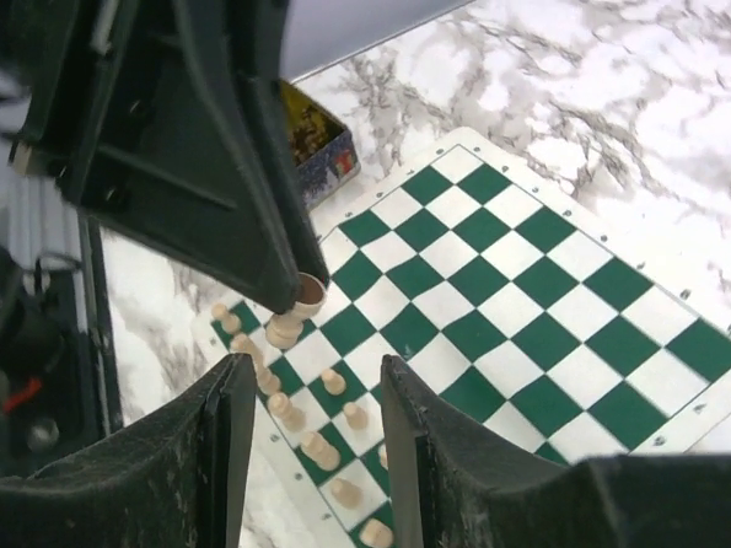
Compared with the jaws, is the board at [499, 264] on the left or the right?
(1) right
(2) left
(1) right
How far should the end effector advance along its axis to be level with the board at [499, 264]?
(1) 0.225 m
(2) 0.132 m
(1) 0.225 m
